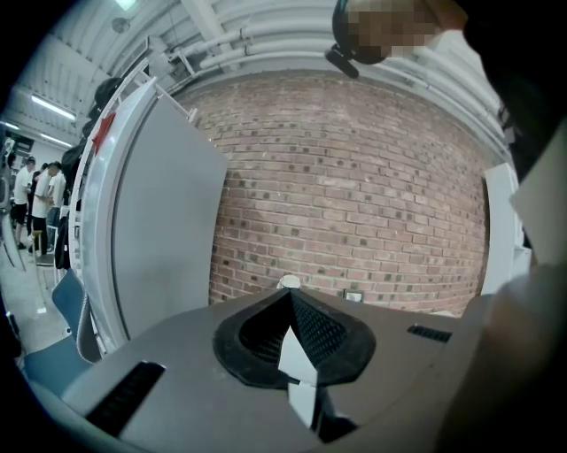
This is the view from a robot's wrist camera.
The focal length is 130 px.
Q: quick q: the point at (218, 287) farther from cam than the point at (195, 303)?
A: Yep
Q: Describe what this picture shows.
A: A fisheye view from a black gripper over a grey surface, with a grey panel on the left, a wall behind, white pipes overhead and a person with a blurred face leaning in at the top right.
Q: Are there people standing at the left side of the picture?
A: Yes, a few people are standing in the background on the left.
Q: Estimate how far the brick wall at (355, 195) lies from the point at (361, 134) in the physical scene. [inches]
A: 15.9
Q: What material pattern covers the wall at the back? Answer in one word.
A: Brick
